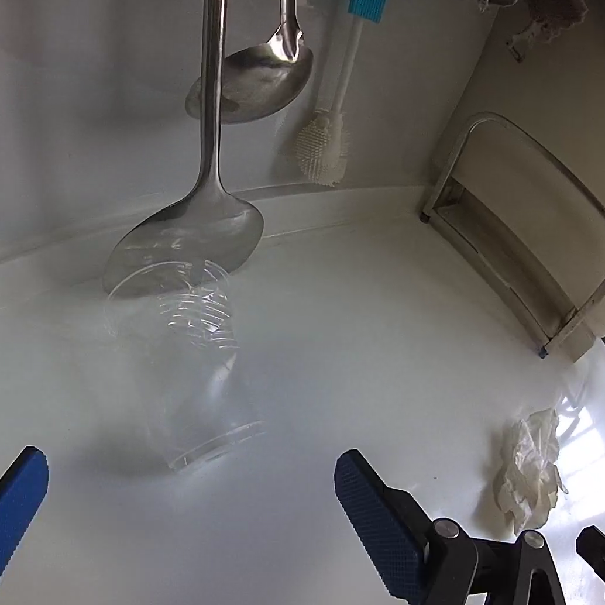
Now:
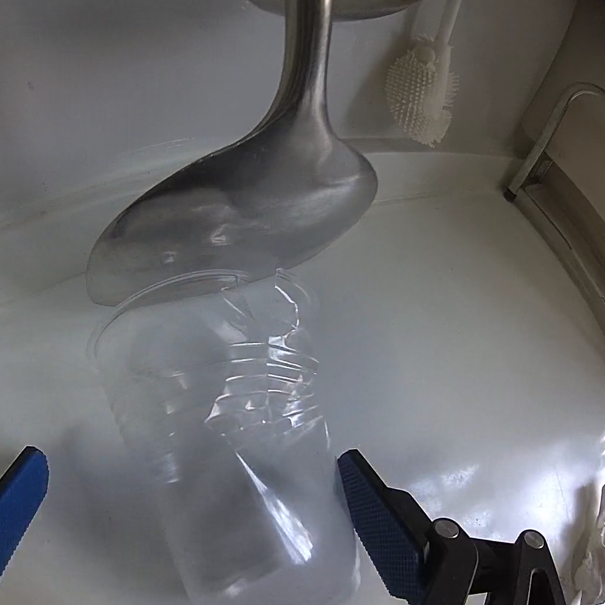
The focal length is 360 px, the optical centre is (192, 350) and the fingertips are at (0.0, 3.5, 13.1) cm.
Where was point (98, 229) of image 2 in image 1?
[111, 248]
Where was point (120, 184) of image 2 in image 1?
[119, 221]
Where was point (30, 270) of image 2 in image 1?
[66, 270]
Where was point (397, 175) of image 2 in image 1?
[316, 210]
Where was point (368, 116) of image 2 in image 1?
[287, 169]
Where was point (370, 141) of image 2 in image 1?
[290, 187]
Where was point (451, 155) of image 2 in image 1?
[364, 190]
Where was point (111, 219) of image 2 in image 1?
[118, 241]
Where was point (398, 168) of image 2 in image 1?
[315, 204]
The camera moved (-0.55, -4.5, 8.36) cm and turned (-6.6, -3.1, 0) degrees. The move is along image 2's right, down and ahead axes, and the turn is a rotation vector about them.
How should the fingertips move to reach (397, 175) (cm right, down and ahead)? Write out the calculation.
Match in image 1: (316, 210)
Lens distortion: too large to triangulate
Estimated depth ≈ 17.8 cm
Right of the camera ≈ 12.8 cm
Down from the camera ≈ -10.9 cm
From the fingertips = (right, down, depth) - fingertips = (12.8, -10.9, 17.8) - (0.0, 3.5, 13.1) = (12.8, -14.4, 4.7) cm
Between the fingers? no
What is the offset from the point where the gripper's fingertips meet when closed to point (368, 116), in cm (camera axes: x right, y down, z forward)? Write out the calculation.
Match in image 1: (287, 169)
Lens distortion: too large to triangulate
Estimated depth ≈ 14.3 cm
Right of the camera ≈ 9.3 cm
Down from the camera ≈ -12.3 cm
From the fingertips = (right, down, depth) - fingertips = (9.3, -12.3, 14.3) - (0.0, 3.5, 13.1) = (9.3, -15.8, 1.2) cm
Between the fingers? no
